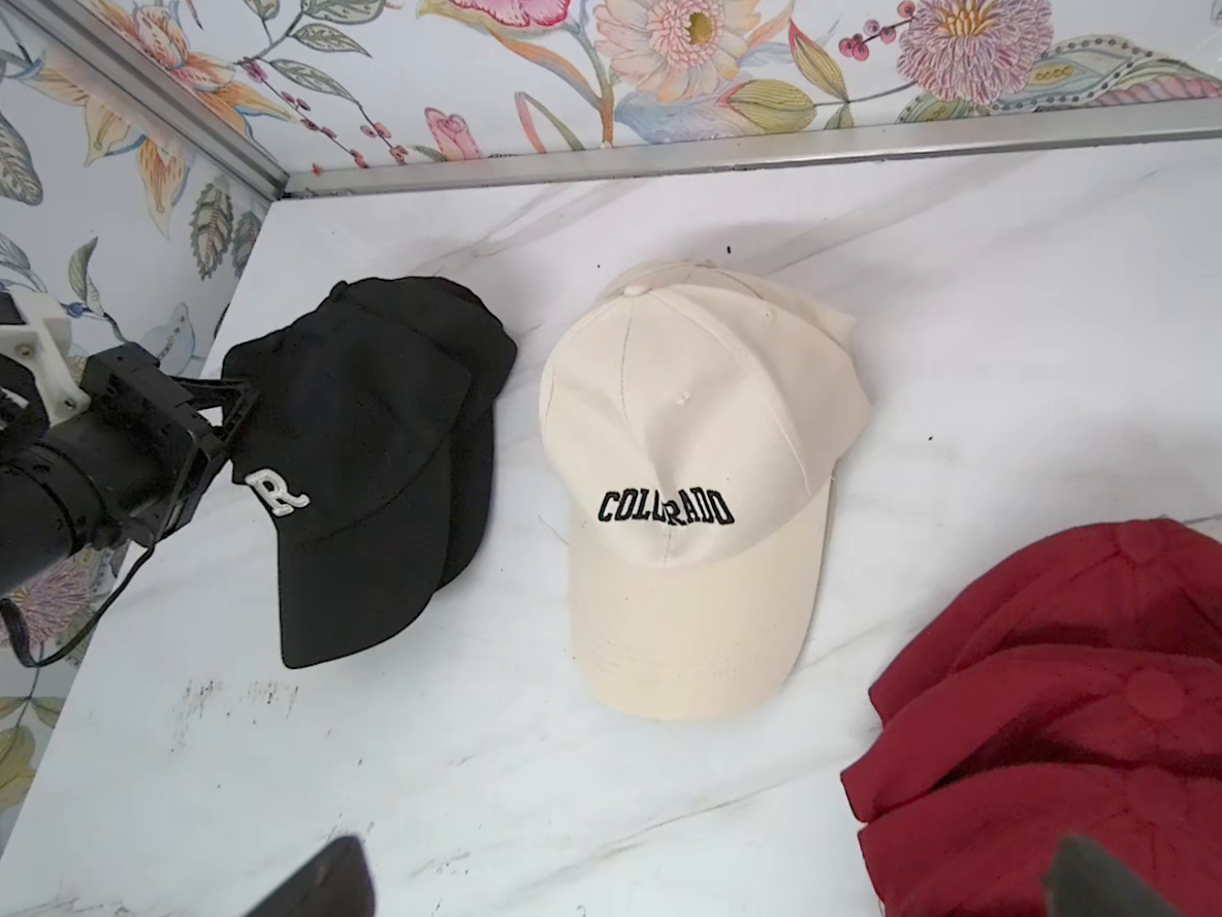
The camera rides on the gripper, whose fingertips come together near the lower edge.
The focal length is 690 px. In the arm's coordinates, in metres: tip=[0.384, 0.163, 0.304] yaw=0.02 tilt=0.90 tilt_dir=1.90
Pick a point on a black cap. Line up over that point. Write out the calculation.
Black cap: pixel (341, 448)
Going straight down, the gripper lands at: (899, 818)
Gap right in the picture ≈ -0.326 m
Gap up in the picture ≈ 0.196 m
Picture right, in the arm's axes = (cos(yaw), sin(yaw)) = (cos(0.02), sin(0.02)) = (1.000, 0.020)
Picture up, in the arm's axes = (-sin(yaw), cos(yaw)) = (-0.020, 1.000)
Move = gap right * picture right + gap up * picture up = -0.326 * (1.000, 0.020) + 0.196 * (-0.020, 1.000) = (-0.330, 0.189) m
New position = tip + move = (0.384, 0.163) + (-0.330, 0.189) = (0.054, 0.352) m
Length of the move = sqrt((-0.330)^2 + 0.189^2) = 0.380 m
Already lined up (within 0.02 m)? 0.380 >= 0.02, so no
